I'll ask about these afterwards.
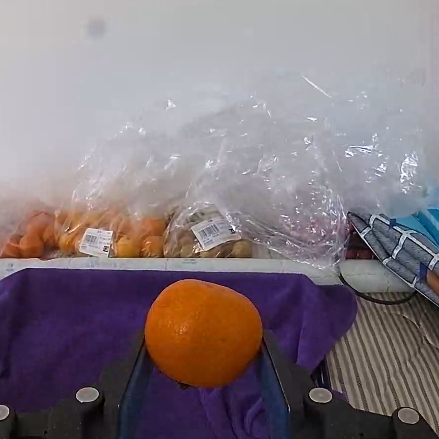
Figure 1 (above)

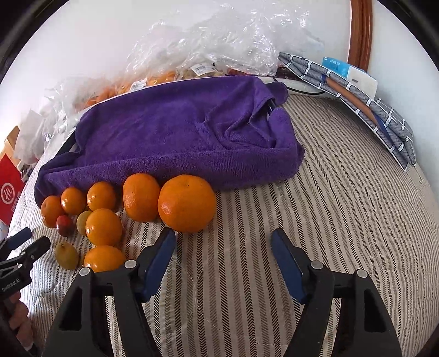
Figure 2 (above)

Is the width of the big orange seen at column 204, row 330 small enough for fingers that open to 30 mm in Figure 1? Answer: no
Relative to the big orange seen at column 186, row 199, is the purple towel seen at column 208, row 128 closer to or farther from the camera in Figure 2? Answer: farther
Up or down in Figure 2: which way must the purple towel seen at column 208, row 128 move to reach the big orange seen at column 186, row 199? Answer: down
